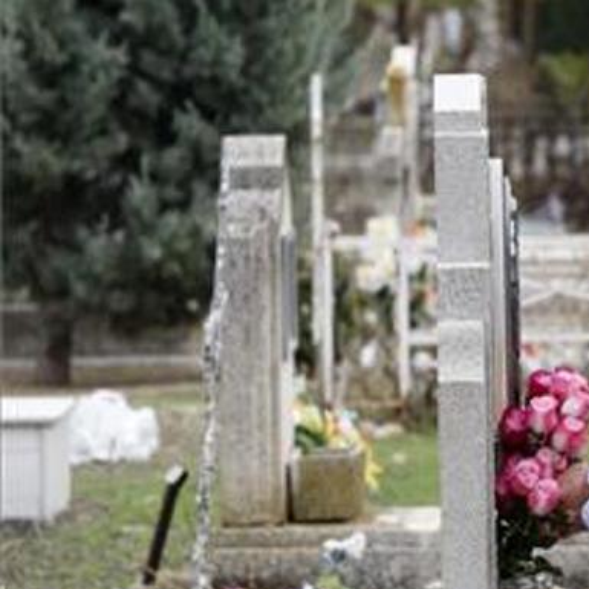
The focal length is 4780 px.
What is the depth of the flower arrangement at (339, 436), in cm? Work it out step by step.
Edges: (294, 414), (381, 465)
Real size ≈ 34.0 cm
Size in the image = √((381 − 294)² + (465 − 414)²) = 101 px
Distance = focal length × real size / size in the image = 4780 × 34.0 / 101 = 1609.1 cm
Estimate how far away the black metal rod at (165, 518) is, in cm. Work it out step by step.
Edges: (180, 465), (143, 585)
Real size ≈ 38.6 cm
Size in the image = √((180 − 143)² + (585 − 465)²) = 126 px
Distance = focal length × real size / size in the image = 4780 × 38.6 / 126 = 1464.3 cm
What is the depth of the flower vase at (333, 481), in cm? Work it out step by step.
Edges: (289, 487), (367, 487)
Real size ≈ 25.1 cm
Size in the image = 367 − 289 = 78 px
Distance = focal length × real size / size in the image = 4780 × 25.1 / 78 = 1538.2 cm
